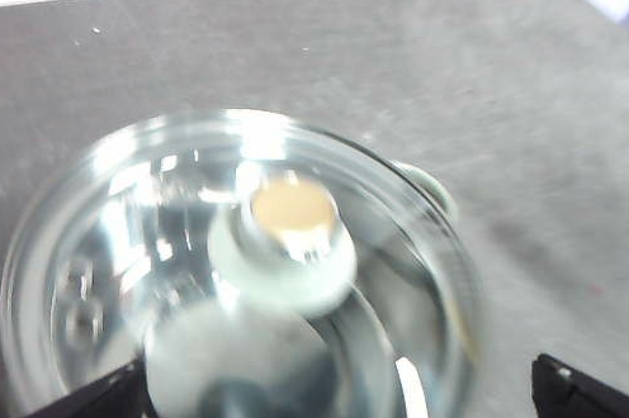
please estimate depth for the lid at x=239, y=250
Answer in a sentence. I'd estimate 262mm.
how far left or right do the fingers have to go to be in line with the lid
Tell me briefly. Probably 46mm left.
